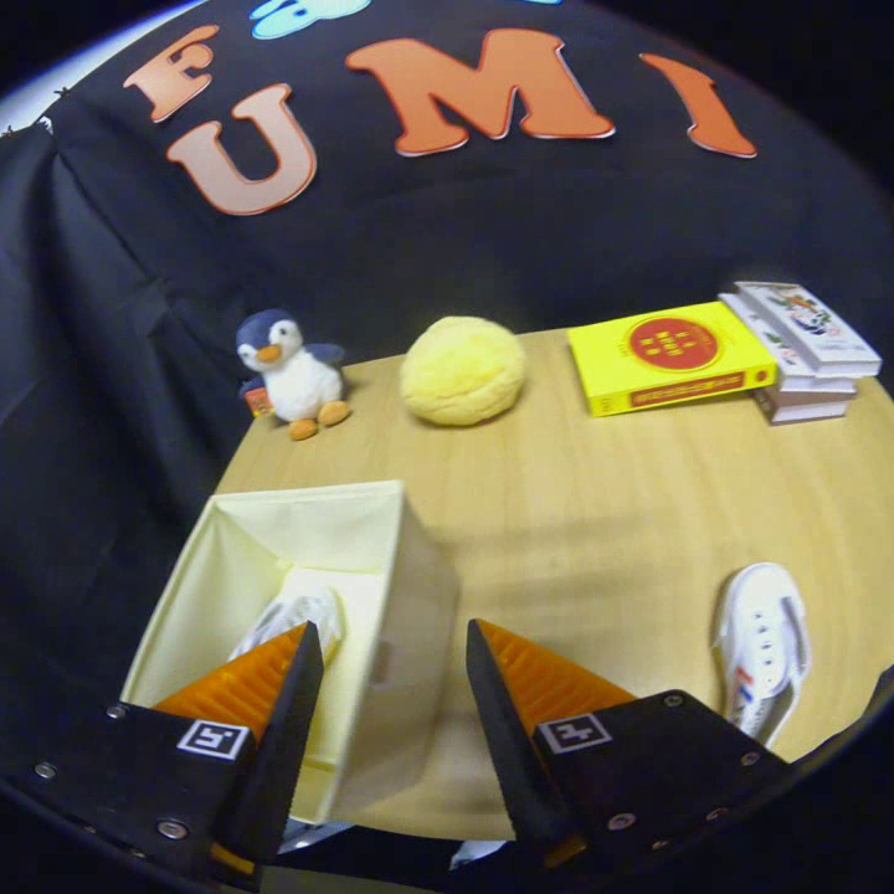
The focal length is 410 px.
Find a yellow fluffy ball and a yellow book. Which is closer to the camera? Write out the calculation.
Yellow fluffy ball: at (463, 370), depth ≈ 46.0 cm
Yellow book: at (669, 355), depth ≈ 39.9 cm
Comparison: 39.9 < 46.0
Answer: yellow book
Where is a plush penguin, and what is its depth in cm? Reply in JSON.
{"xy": [292, 370], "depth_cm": 59.5}
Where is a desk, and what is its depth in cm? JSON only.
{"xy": [599, 520], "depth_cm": 36.3}
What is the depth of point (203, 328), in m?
0.888
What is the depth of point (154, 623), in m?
0.255
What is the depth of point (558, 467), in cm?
42.7
